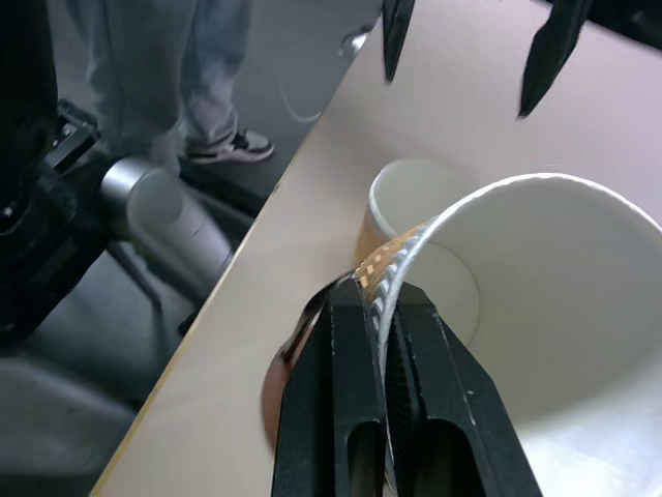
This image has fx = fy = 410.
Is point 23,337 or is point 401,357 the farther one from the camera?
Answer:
point 23,337
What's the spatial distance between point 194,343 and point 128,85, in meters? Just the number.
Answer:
0.732
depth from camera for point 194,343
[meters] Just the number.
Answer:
0.274
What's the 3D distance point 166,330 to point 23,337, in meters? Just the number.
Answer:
0.718
